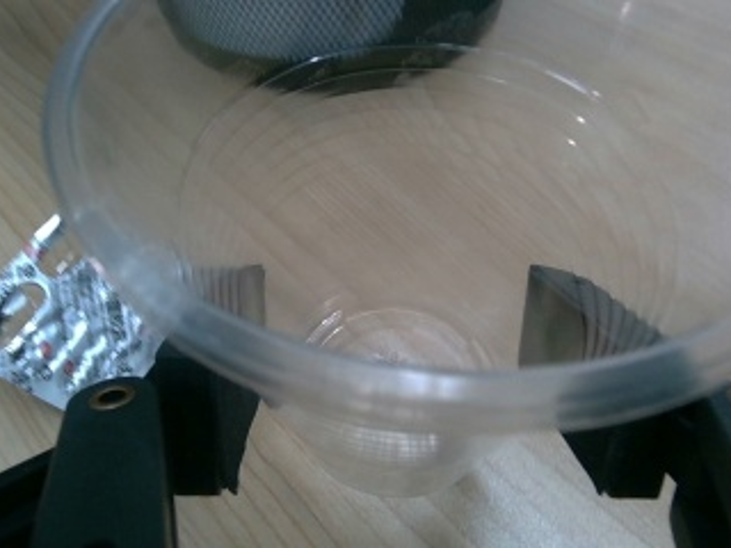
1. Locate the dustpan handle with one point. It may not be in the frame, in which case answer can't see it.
can't see it
